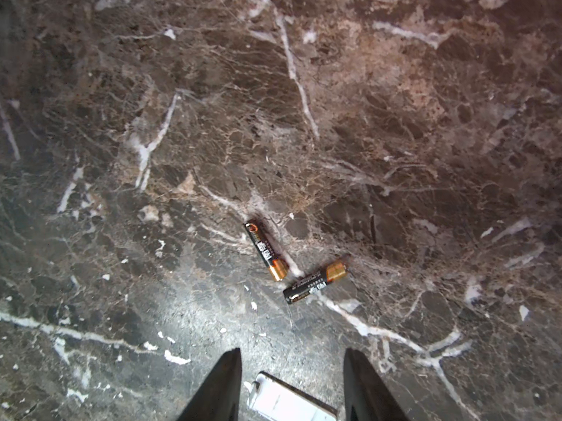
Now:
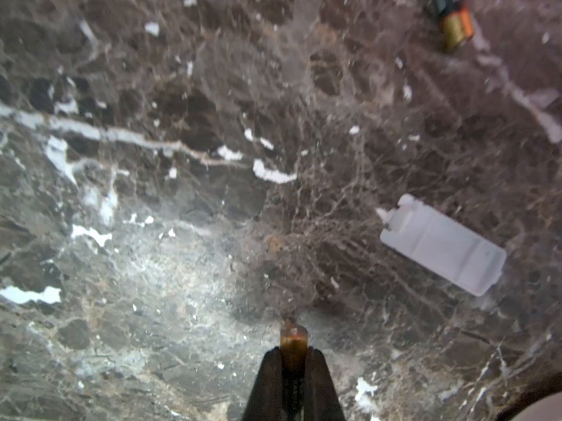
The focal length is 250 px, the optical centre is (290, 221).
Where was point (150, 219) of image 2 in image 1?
[108, 386]
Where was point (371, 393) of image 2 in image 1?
out of view
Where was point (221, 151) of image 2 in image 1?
[145, 345]
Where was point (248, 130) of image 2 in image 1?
[160, 332]
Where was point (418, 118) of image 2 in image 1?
[263, 322]
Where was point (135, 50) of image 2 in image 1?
[98, 289]
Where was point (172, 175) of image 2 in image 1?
[119, 359]
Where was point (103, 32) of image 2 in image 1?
[82, 280]
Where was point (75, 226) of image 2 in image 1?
[69, 390]
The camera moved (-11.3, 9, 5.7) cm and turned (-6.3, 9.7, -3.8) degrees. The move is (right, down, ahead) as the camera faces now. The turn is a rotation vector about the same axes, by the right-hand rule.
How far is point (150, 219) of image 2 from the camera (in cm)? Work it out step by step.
Match in image 1: (108, 386)
Lens distortion: small, but non-square pixels can throw off triangulation
Depth ~ 12.2 cm
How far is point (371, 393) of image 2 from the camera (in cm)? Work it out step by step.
Match in image 1: out of view, so can't triangulate
Depth ~ 13.7 cm
